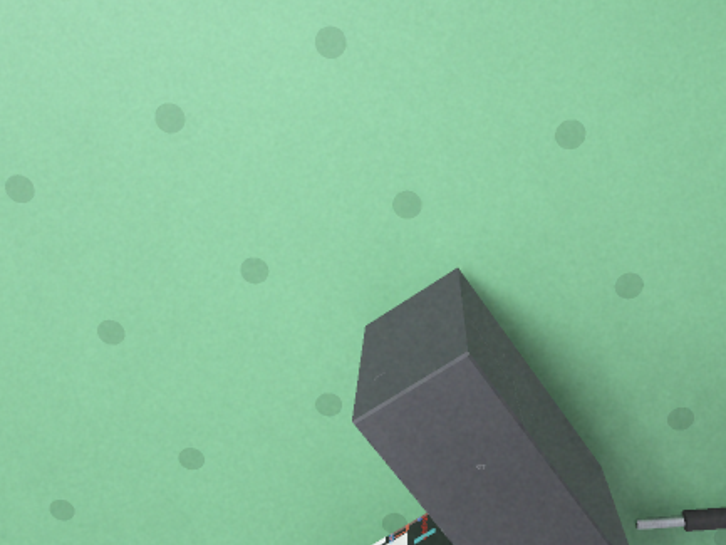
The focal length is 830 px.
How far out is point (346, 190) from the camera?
0.870ft

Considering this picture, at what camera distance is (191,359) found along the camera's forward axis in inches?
11.47

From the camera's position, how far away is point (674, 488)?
0.299m

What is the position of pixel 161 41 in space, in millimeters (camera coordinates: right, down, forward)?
(-60, -70, 252)

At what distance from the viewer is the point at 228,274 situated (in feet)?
0.914

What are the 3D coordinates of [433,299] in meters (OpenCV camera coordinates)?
(0.022, 0.008, 0.262)

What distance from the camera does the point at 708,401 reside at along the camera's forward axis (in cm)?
28.5

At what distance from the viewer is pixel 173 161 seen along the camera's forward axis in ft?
0.871

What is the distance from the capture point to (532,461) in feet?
0.740

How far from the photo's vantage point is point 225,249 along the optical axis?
27.5 centimetres

